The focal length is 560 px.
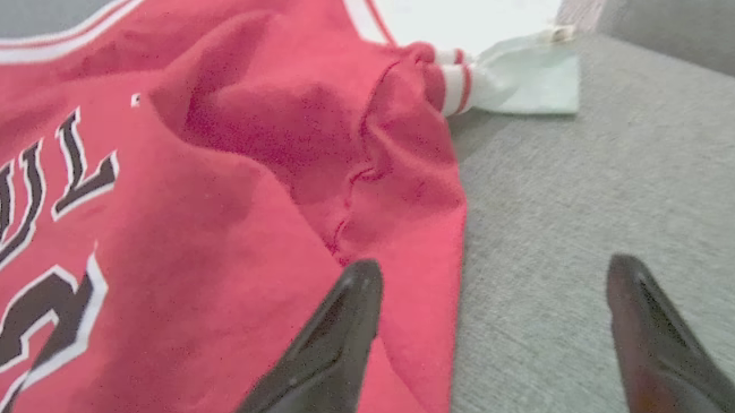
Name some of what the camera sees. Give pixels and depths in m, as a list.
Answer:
- garment (135, 252): 0.157 m

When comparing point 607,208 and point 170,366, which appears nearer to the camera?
point 170,366

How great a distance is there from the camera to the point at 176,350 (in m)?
0.156

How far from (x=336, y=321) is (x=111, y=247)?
0.086 meters

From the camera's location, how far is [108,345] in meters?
0.144

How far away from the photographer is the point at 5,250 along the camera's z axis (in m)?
0.226

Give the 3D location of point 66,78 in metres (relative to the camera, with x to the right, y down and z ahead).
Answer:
(-0.126, -0.054, 0.270)

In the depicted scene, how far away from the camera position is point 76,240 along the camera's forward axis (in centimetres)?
21.0

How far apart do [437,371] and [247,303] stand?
58 mm

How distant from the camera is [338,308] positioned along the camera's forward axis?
0.095 m

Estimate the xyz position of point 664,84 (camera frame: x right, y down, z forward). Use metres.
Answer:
(0.133, -0.056, 0.234)

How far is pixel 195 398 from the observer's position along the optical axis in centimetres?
15.5

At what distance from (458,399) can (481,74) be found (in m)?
0.124

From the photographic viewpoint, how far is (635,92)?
0.766 feet

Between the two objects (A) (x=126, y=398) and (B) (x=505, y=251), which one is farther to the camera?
(B) (x=505, y=251)

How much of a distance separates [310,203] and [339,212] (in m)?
0.011

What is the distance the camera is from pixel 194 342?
0.160 m

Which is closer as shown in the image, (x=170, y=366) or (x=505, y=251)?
(x=170, y=366)
